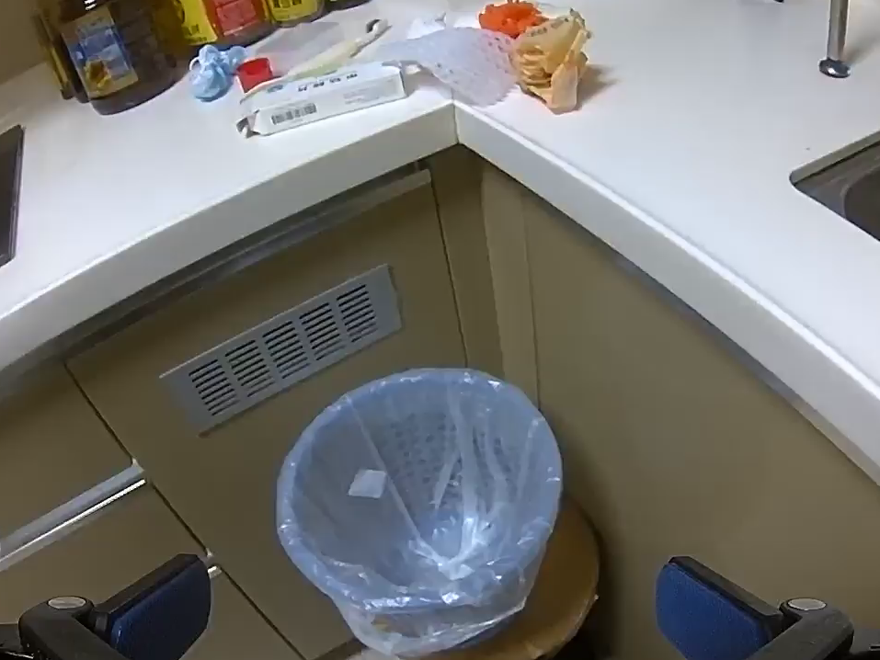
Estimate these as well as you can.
Which 3D move takes the pale blue bag at 422,488 to the round brown stool at 565,589, stated as camera left/right, up/down and forward/back distances? (Unit: cm) right by 14.9; down by 10.5; back by 3.5
If the round brown stool at 565,589 stays put, which way does the small white scrap at 369,485 go to reach it, right or left? right
Would the pale blue bag at 422,488 be too wide to fit between fingers spread 10 centimetres apart? True or false? True.
